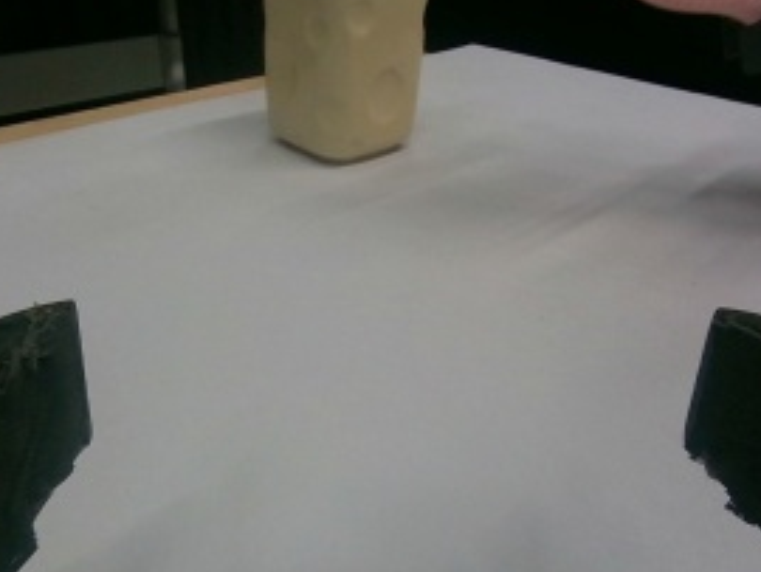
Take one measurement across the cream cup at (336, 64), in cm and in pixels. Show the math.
Actual size: about 9.7 cm
Edges: (266, 64), (418, 64)
Size in the image = 418 - 266 = 152 px
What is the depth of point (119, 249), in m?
0.300
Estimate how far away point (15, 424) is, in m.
0.072
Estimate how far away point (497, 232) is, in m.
0.326
